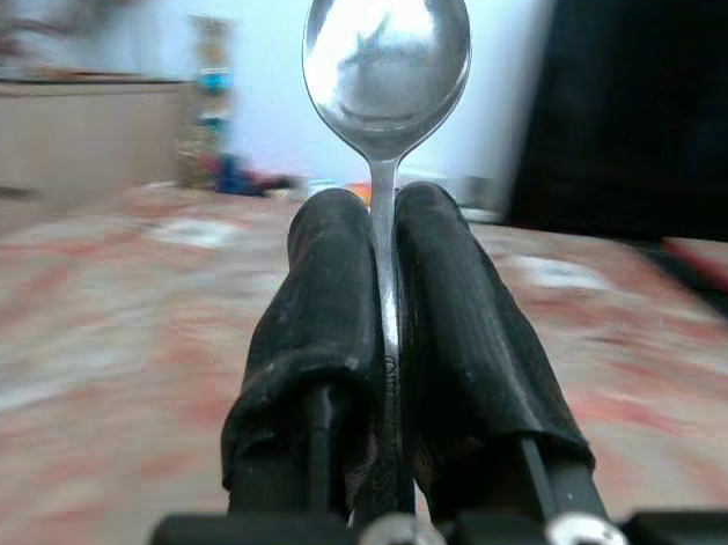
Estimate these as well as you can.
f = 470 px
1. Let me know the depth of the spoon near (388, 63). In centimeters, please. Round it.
Roughly 11 centimeters.
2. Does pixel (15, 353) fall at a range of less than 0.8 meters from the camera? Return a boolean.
True
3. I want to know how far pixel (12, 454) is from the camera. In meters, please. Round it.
Looks like 0.28 meters.
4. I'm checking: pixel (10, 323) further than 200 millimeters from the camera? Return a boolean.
True
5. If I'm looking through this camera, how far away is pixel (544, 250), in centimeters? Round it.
79 centimeters, roughly.
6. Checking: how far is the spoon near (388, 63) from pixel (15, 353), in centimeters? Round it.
My estimate is 40 centimeters.
